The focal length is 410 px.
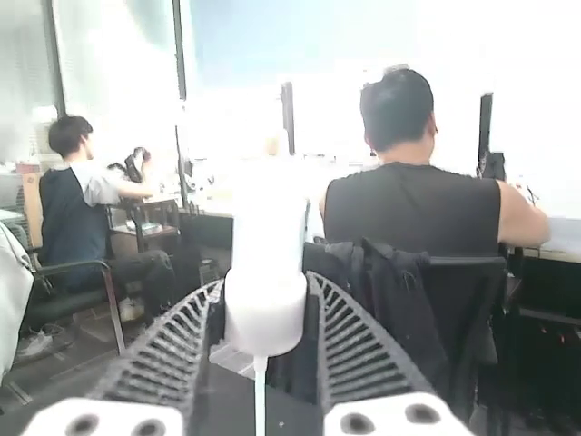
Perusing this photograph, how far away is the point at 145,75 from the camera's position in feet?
9.997

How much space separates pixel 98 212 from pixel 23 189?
0.589m

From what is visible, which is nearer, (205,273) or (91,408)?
(91,408)

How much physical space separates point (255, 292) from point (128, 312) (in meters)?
2.275

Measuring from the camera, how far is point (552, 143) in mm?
1658

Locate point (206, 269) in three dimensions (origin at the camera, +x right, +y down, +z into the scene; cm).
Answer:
(-46.2, 32.5, 239.6)

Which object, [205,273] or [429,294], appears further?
[205,273]

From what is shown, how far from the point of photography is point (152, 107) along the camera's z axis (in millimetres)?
3086

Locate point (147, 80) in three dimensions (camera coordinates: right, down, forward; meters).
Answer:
(-1.022, -0.984, 3.054)

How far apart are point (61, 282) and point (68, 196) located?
396mm

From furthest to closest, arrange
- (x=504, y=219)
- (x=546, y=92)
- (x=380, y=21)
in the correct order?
(x=380, y=21) > (x=546, y=92) > (x=504, y=219)

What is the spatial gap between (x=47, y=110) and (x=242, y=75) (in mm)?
1274

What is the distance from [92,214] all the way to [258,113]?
3.746ft

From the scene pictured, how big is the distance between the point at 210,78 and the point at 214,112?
0.918ft

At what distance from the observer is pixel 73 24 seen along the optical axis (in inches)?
106.84

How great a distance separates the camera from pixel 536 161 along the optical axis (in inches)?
66.67

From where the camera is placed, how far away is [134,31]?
297.4 centimetres

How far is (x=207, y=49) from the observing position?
2864mm

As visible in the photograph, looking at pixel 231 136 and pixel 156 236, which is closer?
pixel 156 236

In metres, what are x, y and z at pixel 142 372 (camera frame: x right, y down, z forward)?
(-0.031, 0.035, 0.090)

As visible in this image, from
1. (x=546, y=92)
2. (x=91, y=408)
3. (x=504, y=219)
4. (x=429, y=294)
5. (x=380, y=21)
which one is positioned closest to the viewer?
(x=91, y=408)

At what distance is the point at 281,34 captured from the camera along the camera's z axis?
8.100 ft

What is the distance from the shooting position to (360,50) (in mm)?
2159
